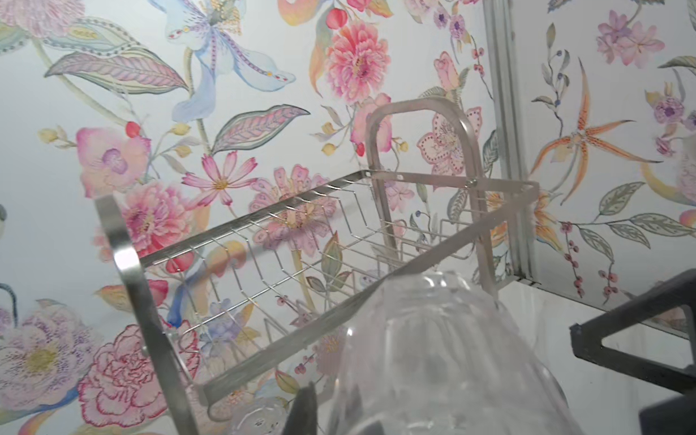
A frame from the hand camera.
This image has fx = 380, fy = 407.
Prompt: How far apart are point [137, 121] and point [78, 302] in real space, point to point?
Response: approx. 23.1cm

Prompt: In this picture, how far from the camera is point [204, 323]?
Response: approx. 57.3cm

Prompt: Can you estimate how far point [133, 350] is from point [295, 408]?
Response: approx. 53.7cm

Prompt: How far are point [204, 323] and point [273, 366] from each other?
Response: approx. 41.8cm

Prompt: Check which of point [137, 121] and point [329, 290] is farther from the camera.
Response: point [329, 290]

